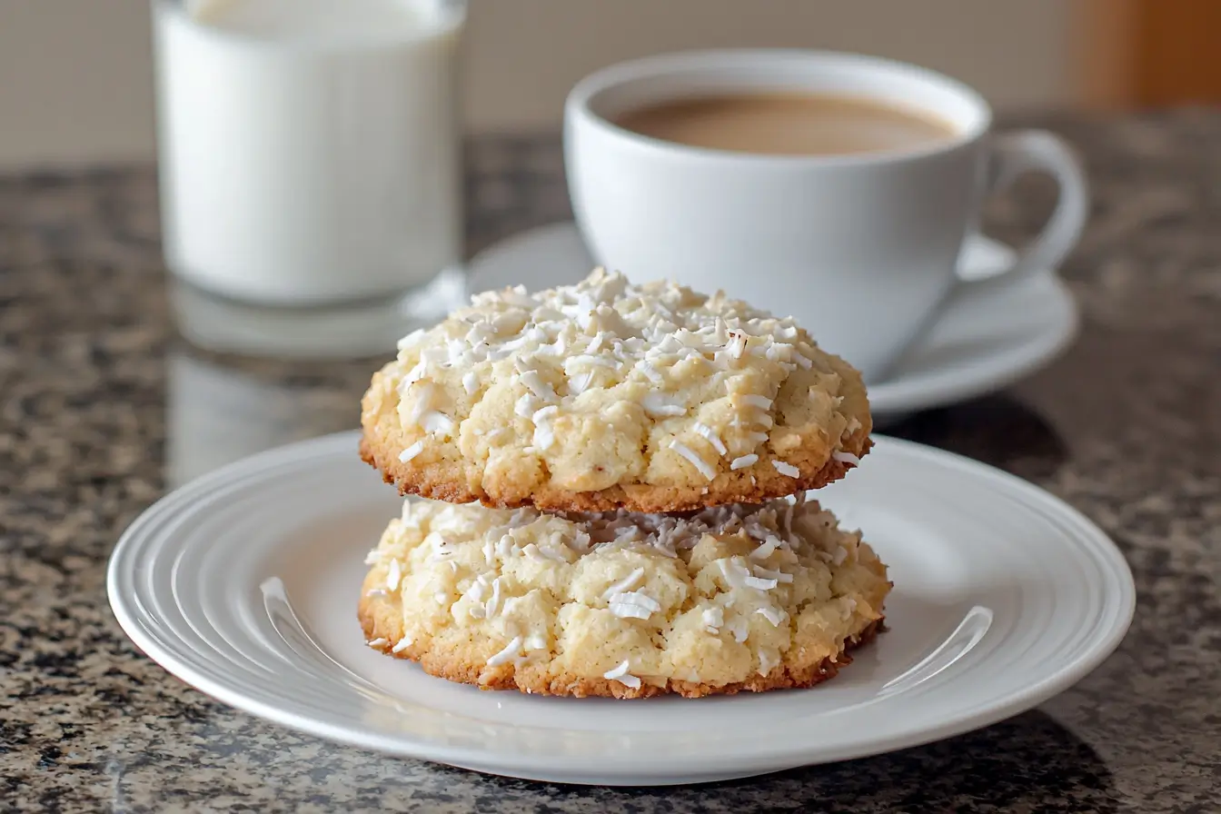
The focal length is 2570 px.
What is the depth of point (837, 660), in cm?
41.7
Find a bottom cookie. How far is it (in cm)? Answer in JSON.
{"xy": [623, 598], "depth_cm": 40.8}
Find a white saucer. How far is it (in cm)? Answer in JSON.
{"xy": [919, 682], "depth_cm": 40.8}
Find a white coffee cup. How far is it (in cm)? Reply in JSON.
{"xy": [806, 204], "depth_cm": 54.8}
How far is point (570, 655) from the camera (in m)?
0.41
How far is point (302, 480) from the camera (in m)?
0.48
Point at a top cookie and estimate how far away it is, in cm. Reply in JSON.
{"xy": [613, 404], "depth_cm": 40.4}
